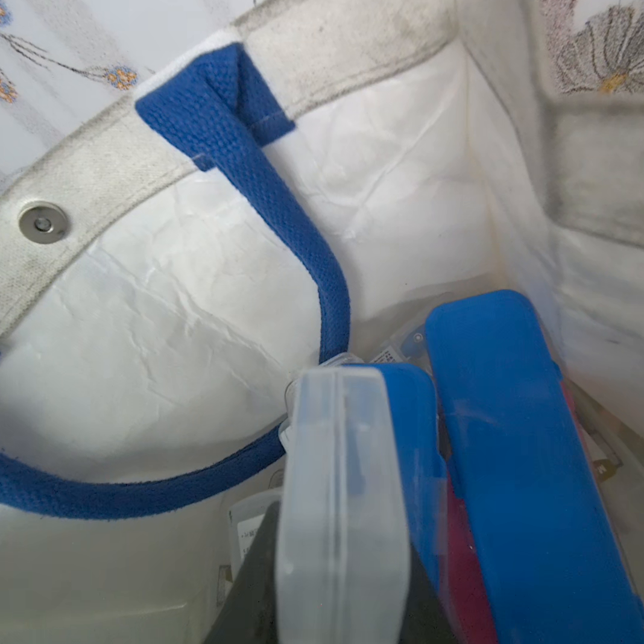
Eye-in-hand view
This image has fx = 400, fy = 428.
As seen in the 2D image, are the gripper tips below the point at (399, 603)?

no

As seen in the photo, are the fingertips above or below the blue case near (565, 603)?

above

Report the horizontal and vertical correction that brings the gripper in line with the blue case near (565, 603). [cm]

8.1 centimetres to the right, 6.5 centimetres down

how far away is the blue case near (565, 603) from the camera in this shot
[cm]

14.0 centimetres

